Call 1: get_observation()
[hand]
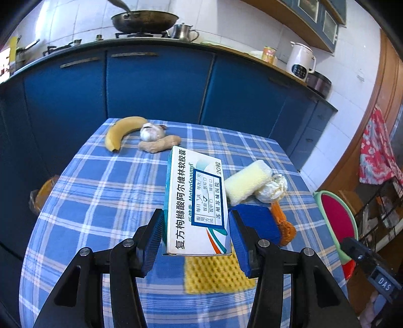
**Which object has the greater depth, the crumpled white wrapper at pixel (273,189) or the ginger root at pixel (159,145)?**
The ginger root

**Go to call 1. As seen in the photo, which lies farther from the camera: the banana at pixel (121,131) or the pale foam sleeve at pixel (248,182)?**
The banana

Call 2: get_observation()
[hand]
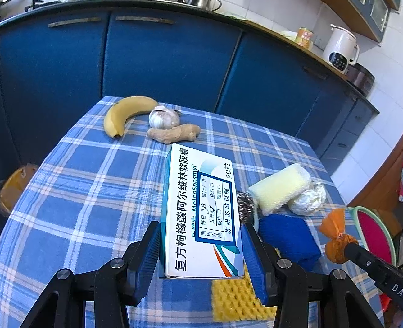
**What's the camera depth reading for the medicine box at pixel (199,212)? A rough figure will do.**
0.11 meters

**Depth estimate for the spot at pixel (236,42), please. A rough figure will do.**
0.49 meters

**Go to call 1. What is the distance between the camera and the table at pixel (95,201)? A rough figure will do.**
0.20 meters

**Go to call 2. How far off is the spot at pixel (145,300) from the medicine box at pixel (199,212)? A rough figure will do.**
0.10 meters

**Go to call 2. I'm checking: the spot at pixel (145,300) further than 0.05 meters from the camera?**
Yes

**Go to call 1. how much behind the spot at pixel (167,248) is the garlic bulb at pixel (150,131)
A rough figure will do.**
0.22 meters

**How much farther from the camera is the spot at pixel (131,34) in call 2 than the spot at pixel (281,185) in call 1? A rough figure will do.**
0.15 meters

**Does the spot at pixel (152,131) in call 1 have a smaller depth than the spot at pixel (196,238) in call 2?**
No

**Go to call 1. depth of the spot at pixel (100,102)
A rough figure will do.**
0.43 meters

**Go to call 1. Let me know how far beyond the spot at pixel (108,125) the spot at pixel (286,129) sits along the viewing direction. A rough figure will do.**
0.50 meters

